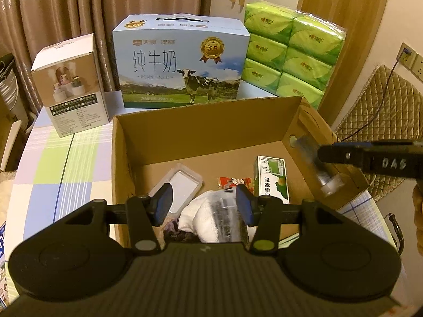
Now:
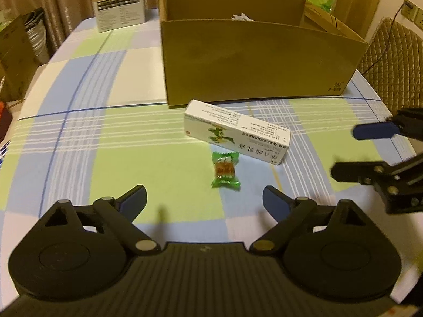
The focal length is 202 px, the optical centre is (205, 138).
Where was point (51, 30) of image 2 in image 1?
[24, 80]
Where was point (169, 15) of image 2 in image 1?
[131, 146]
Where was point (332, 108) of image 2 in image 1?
hidden
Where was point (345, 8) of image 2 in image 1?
[337, 61]
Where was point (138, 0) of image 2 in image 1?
[96, 101]
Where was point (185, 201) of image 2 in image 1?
out of view
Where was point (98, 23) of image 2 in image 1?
[56, 128]
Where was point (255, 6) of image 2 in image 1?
[238, 120]
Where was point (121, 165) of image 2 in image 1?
out of view
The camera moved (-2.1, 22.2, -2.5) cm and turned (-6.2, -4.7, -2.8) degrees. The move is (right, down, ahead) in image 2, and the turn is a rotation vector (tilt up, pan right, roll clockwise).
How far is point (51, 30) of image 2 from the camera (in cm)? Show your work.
Match in image 1: (24, 80)
Lens distortion: too large to triangulate
Depth: about 98.5 cm
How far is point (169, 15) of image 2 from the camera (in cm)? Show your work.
Match in image 1: (131, 146)
Lens distortion: too large to triangulate
Depth: about 34.7 cm
